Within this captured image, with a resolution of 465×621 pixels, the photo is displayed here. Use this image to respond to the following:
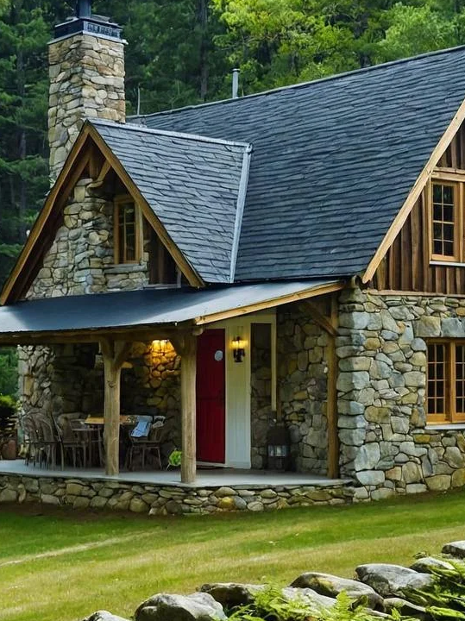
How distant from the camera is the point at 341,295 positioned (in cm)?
1507

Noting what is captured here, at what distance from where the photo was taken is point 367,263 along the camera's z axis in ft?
48.1

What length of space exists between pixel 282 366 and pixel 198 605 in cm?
1068

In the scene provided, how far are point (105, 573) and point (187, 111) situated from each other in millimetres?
15143

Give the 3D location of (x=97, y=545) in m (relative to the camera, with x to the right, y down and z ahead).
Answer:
(-1.45, 2.51, 11.87)

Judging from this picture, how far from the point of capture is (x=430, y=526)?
38.3ft

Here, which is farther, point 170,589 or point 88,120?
point 88,120

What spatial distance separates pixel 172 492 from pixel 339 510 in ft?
6.91

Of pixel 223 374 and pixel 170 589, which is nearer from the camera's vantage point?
pixel 170 589

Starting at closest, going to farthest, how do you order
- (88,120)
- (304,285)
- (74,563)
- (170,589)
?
(170,589) < (74,563) < (304,285) < (88,120)

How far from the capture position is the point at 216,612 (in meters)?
5.46

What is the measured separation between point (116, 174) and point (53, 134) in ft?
11.3

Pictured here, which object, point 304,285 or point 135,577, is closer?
point 135,577

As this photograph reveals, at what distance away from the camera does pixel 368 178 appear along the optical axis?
641 inches

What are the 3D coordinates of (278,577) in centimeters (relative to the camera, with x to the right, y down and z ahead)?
(35, 207, 856)

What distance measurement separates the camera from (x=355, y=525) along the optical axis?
12085mm

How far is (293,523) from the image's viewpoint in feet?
40.9

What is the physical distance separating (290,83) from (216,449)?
19.8 meters

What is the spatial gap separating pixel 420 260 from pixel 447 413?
2.34 m

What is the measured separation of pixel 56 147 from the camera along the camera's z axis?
20753mm

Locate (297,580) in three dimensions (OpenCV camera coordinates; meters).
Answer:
(0.37, 1.55, 6.31)

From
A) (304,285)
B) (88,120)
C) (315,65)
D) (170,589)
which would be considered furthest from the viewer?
(315,65)

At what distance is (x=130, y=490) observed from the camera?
14.5 meters
